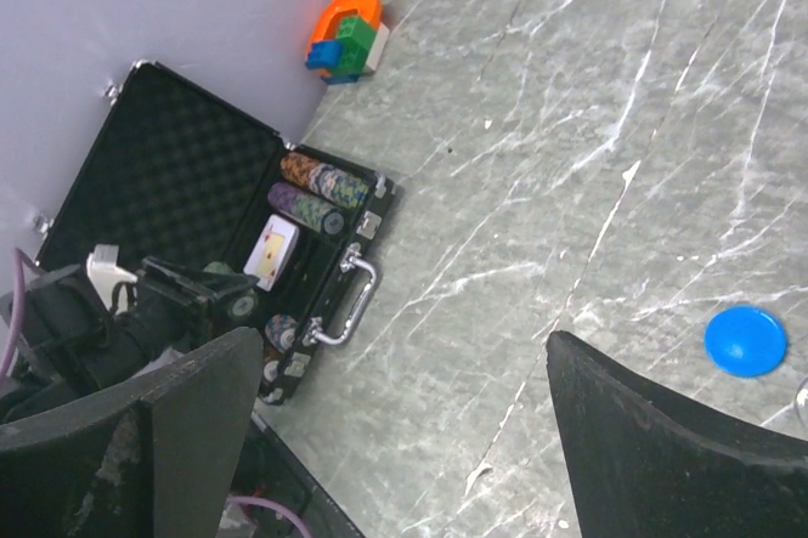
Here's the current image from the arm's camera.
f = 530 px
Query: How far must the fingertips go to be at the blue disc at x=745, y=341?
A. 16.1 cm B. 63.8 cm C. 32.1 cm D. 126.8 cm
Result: C. 32.1 cm
